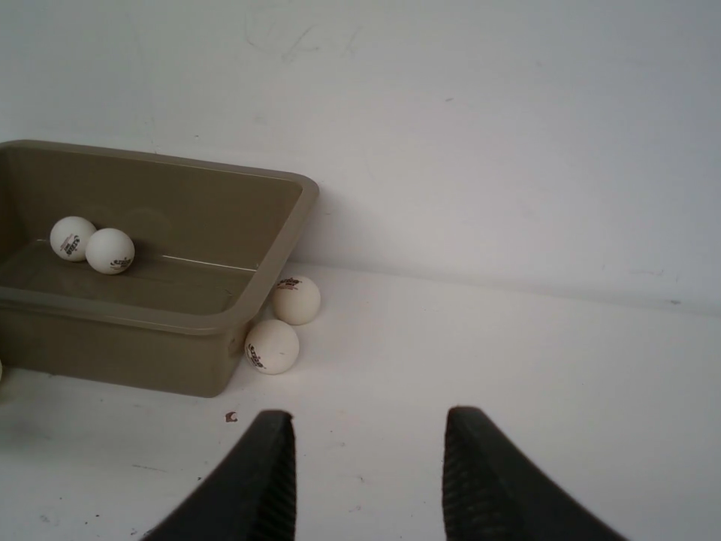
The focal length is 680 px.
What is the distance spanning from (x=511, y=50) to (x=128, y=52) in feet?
1.036

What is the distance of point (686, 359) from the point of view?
0.551 meters

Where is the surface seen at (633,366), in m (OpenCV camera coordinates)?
(0.215, 0.076, 0.541)

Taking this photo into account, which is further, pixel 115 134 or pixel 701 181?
pixel 115 134

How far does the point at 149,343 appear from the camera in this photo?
446mm

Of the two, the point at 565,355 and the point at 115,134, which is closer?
the point at 565,355

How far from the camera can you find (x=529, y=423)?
48.3 cm

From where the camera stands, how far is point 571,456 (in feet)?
1.502

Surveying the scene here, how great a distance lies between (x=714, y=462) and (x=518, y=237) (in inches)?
9.51

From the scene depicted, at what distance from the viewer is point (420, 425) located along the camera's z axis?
1.562 ft

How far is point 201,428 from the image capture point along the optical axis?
466mm

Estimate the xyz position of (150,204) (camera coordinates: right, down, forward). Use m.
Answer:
(-0.191, -0.061, 0.620)

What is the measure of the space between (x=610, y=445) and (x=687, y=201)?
229 mm

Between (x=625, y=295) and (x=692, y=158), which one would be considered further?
(x=625, y=295)

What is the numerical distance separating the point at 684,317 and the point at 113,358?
18.62 inches

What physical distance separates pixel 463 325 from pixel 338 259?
0.484 ft

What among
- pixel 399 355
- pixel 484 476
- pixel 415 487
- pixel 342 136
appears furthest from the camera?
pixel 342 136

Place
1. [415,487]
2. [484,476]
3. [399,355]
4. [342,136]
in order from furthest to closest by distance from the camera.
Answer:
[342,136] → [399,355] → [415,487] → [484,476]

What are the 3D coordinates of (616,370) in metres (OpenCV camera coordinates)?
(0.200, 0.079, 0.537)

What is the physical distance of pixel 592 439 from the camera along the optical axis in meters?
0.472

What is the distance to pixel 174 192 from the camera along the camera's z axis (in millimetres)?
611

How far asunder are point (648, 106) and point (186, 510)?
0.536m

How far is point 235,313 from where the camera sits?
16.80 inches
